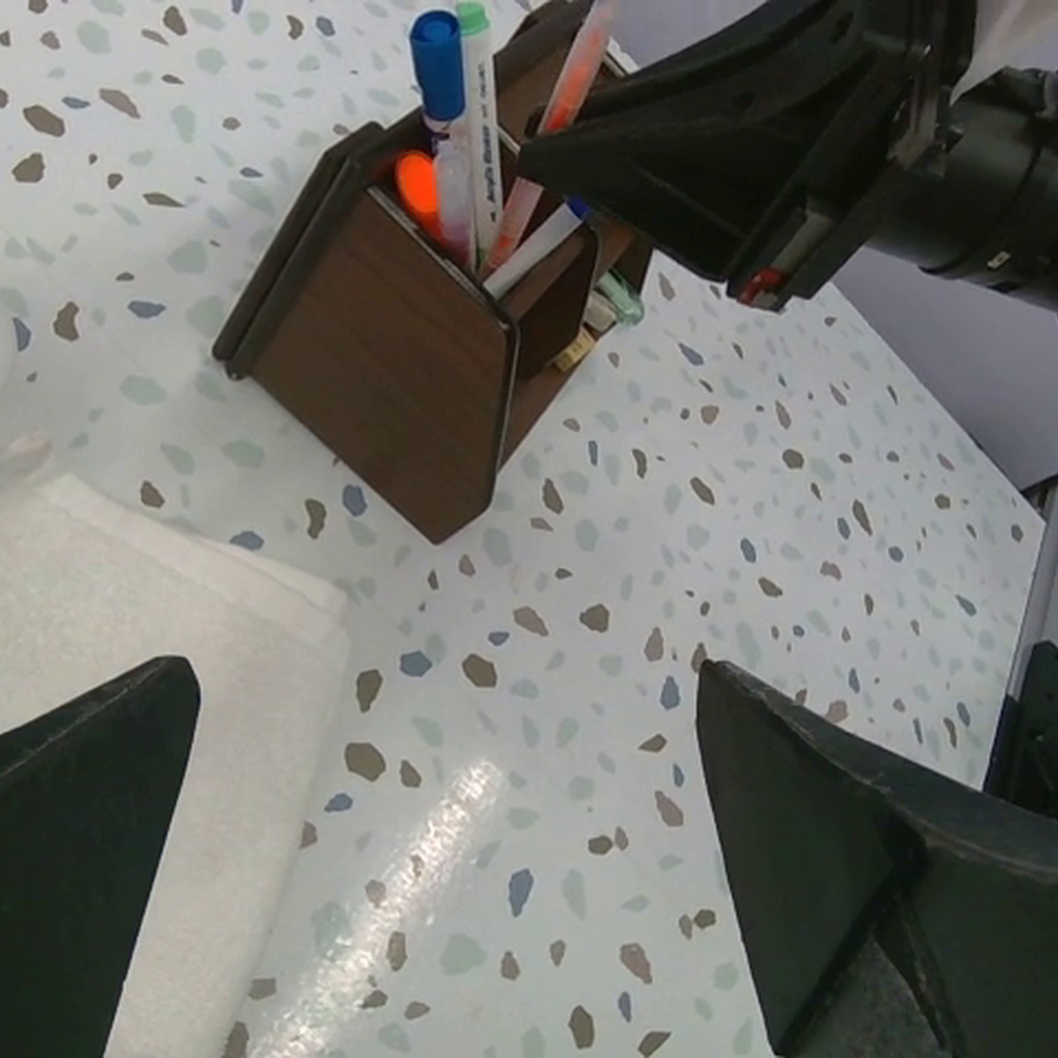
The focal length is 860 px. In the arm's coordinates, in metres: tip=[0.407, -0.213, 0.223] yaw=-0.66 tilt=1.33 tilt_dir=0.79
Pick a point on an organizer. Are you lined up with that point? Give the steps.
Organizer: at (424, 375)
Where the gripper would land if lowered vertically: (221, 817)
Gap right in the image ~ 0.045 m
Gap up in the image ~ 0.163 m
Image right, in the arm's axes = (cos(yaw), sin(yaw)) = (cos(-0.66), sin(-0.66)) = (0.790, -0.613)
Image up, in the arm's axes = (-sin(yaw), cos(yaw)) = (0.613, 0.790)
Move = gap right * image right + gap up * image up = 0.045 * (0.790, -0.613) + 0.163 * (0.613, 0.790) = (0.135, 0.101) m
Goal = tip + move = (0.407, -0.213) + (0.135, 0.101) = (0.542, -0.112) m
Length of the move = sqrt(0.135**2 + 0.101**2) = 0.169 m
Lined up (within 0.02 m)? 0.169 >= 0.02, so no
